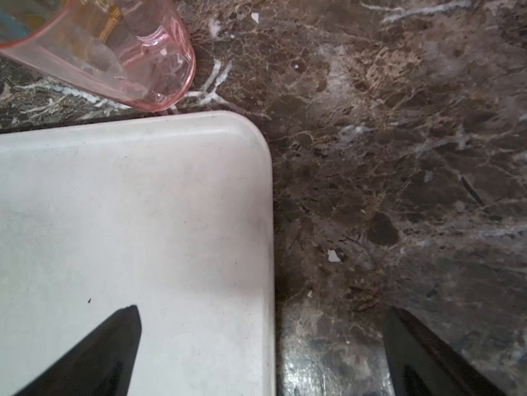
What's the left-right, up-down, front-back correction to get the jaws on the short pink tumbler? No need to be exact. 7 centimetres left, 10 centimetres up, 5 centimetres forward
